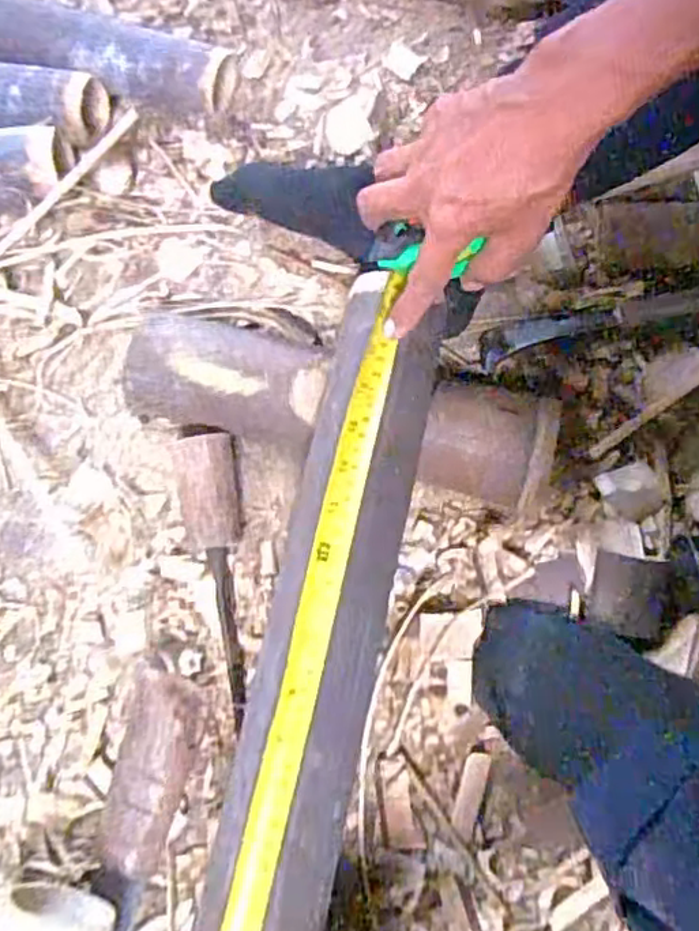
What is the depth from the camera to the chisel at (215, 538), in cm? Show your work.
Edges: (204, 428), (236, 727)
Real span across the view ≈ 20.5 cm
Span in pixels = √((236 - 204)² + (727 - 428)²) = 301 px
Focal length ≈ 790 px
Distance = focal length · real span / span in pixels = 790 · 20.5 / 301 = 53.8 cm
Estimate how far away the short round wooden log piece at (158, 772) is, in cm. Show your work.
Edges: (173, 672), (126, 878)
Real span across the view ≈ 13.4 cm
Span in pixels = √((173 - 126)² + (878 - 672)²) = 211 px
Distance = focal length · real span / span in pixels = 790 · 13.4 / 211 = 50.2 cm
